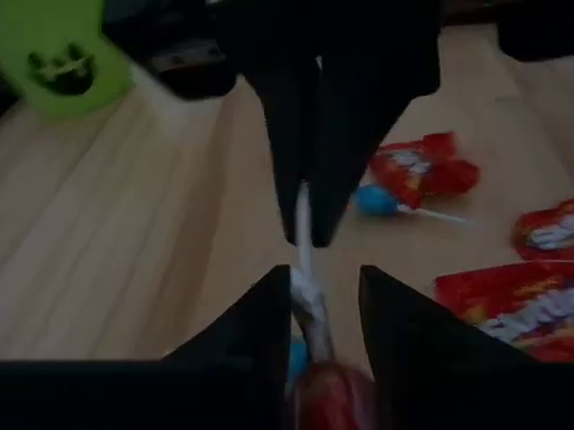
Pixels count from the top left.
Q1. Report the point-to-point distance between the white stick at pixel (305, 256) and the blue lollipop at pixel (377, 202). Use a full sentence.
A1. The blue lollipop at pixel (377, 202) lies at a distance from the white stick at pixel (305, 256) of about 15.0cm.

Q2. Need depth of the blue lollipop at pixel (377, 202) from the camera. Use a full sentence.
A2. The distance between the camera and the blue lollipop at pixel (377, 202) comes out to 25.1cm.

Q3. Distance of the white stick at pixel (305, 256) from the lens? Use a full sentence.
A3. Seen from the camera, the white stick at pixel (305, 256) lies at a depth of 11.3cm.

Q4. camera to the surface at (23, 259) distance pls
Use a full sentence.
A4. Looking through the camera, the surface at (23, 259) is about 26.8cm away.

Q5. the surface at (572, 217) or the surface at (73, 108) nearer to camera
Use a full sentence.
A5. Checking the surface at (572, 217) against the surface at (73, 108), the one with less depth is the surface at (572, 217).

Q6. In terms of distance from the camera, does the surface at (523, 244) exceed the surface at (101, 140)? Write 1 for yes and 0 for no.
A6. 0

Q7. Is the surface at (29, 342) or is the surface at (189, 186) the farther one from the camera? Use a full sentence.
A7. Between the surface at (189, 186) and the surface at (29, 342), the one that lies farther from the camera is the surface at (189, 186).

